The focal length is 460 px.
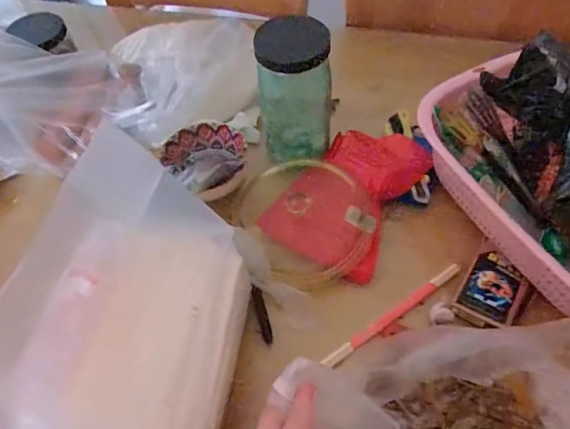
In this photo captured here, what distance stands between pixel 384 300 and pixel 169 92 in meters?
0.375

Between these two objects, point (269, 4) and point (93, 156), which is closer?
point (93, 156)

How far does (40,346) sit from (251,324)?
241 mm

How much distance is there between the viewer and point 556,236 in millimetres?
488

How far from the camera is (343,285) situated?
1.700 ft

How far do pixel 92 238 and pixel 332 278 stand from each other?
280mm

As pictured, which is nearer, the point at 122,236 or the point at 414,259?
the point at 122,236

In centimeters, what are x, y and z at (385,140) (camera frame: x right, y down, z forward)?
(12.7, -9.3, 58.0)

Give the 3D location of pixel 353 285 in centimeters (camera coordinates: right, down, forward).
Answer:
(7.8, 7.9, 51.9)

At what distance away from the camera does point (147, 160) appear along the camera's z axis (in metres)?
0.342

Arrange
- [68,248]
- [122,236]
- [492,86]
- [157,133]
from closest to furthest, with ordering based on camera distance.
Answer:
[68,248], [122,236], [492,86], [157,133]

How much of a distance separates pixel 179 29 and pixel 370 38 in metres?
0.299

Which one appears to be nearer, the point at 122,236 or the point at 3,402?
the point at 3,402

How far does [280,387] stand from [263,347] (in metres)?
0.140

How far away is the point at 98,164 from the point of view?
1.012ft

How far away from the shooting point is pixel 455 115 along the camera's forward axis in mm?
520

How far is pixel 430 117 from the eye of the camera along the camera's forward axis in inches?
20.64

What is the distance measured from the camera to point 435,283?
50.4 cm

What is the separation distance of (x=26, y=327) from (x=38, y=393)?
0.045 m

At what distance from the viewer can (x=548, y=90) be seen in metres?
0.450

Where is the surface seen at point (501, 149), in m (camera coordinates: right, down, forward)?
(0.237, -0.071, 0.503)

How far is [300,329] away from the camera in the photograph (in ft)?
1.656

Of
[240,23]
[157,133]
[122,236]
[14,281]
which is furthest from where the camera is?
[240,23]
